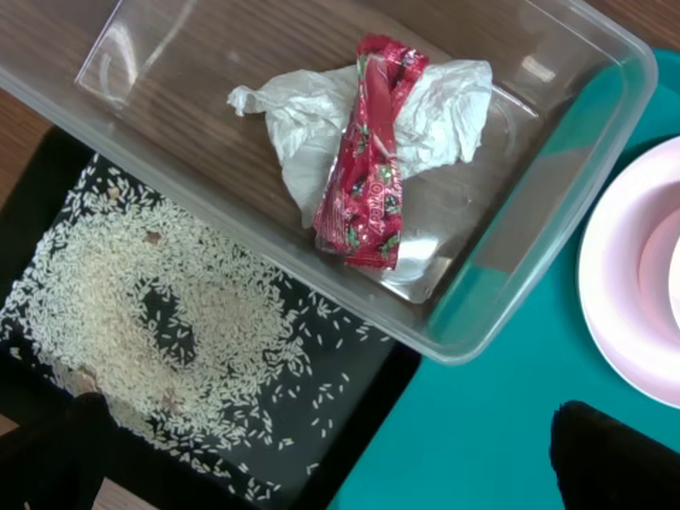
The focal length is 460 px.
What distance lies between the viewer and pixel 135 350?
0.319 metres

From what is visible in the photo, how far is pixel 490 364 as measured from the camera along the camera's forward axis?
1.060 feet

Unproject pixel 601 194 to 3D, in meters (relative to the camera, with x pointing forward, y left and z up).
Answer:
(0.315, -0.179, 0.041)

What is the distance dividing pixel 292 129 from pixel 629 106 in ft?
0.573

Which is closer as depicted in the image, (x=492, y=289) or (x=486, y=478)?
(x=492, y=289)

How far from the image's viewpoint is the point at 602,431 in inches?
3.13

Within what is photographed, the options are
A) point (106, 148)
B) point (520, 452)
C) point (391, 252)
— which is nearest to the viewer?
point (106, 148)

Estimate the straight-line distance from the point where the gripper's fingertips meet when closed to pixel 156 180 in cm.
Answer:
17.3

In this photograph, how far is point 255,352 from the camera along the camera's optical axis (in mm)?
320

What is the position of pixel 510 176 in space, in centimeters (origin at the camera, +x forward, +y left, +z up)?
(31.7, -11.7, 5.4)

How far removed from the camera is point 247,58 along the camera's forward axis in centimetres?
31.4

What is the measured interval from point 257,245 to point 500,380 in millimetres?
203

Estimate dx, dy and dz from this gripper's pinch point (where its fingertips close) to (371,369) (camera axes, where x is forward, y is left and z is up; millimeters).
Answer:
(228, -24, -46)

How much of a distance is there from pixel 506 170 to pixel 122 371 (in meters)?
0.302

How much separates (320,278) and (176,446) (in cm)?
18.7

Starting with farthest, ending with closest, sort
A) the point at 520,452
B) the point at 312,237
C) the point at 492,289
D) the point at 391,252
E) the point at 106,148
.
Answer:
1. the point at 520,452
2. the point at 312,237
3. the point at 391,252
4. the point at 492,289
5. the point at 106,148

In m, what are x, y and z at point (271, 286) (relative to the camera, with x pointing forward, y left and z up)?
(0.318, 0.048, -0.022)

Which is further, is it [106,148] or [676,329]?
[676,329]

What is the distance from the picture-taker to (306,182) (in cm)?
28.5

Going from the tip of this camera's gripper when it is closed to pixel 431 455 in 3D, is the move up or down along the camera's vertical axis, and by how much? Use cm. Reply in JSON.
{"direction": "down", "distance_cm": 10.8}

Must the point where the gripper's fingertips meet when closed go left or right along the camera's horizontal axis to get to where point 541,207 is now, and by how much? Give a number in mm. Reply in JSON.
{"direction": "right", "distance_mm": 110}

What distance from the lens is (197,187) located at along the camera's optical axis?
30.6 cm

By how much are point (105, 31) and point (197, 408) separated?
0.872 feet

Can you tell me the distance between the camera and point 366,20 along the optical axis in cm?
31.5

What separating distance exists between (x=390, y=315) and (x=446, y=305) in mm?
75

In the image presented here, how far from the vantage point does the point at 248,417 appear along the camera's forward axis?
0.322 m
